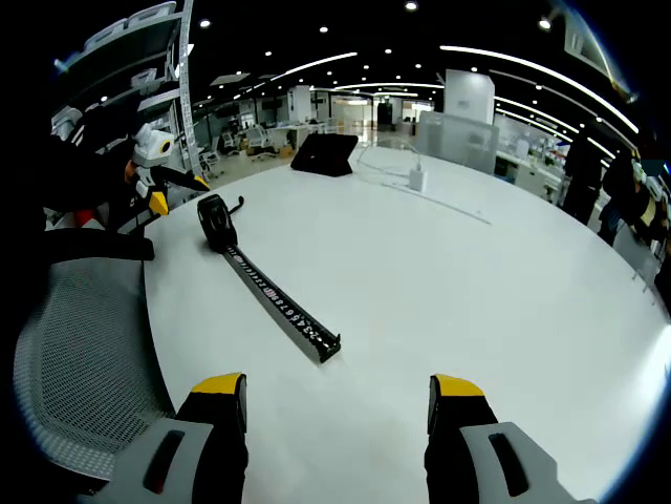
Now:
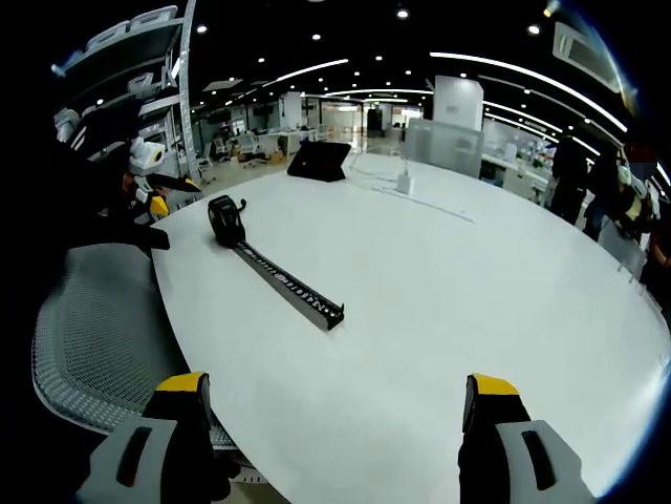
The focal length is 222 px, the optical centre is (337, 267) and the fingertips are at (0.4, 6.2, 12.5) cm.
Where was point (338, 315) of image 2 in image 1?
[333, 347]
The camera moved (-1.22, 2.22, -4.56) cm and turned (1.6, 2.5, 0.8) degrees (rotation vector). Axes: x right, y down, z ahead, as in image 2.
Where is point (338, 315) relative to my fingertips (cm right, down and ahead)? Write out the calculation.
Same point in image 1: (333, 347)
Lens distortion: small
Without the rotation = (333, 347) rotated by (-1.6, -2.5, -0.8) degrees = (324, 354)
Shift in y = 354 − 315 = 39 px
Pixels from centre = 354 − 267 = 87 px
Depth = (focal length × move down − pixels from centre × move ahead) ÷ shift = (222 × 2.22 − 87 × (-4.56)) ÷ 39 = (492.84 − (-396.72)) ÷ 39 = 889.56 ÷ 39 = 22.8 cm
Right of the camera ≈ 0.1 cm
Down from the camera ≈ 5.1 cm
From the fingertips = (right, down, depth) − fingertips = (0.1, 5.1, 22.8) − (0.4, 6.2, 12.5) = (-0.3, -1.1, 10.3) cm
Between the fingers? no
